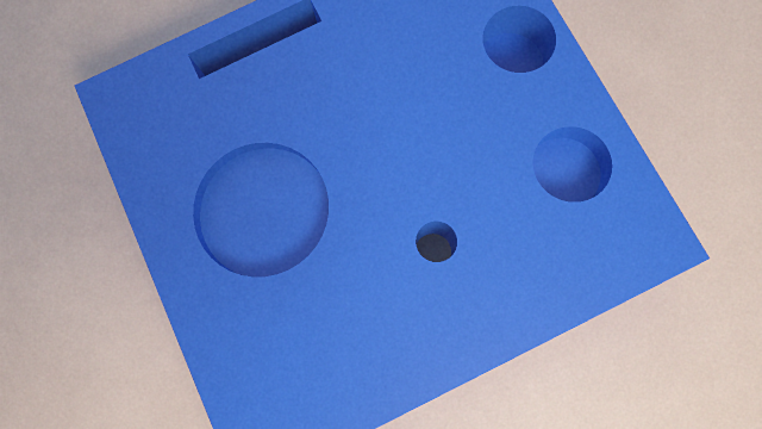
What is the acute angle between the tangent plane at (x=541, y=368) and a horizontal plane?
0 deg

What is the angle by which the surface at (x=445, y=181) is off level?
0 deg

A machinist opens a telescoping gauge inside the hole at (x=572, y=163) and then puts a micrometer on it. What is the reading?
3 cm

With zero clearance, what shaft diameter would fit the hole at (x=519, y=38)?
3 cm

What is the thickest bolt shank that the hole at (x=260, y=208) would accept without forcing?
5 cm

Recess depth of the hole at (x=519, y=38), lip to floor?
2 cm

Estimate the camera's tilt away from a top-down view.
11 deg

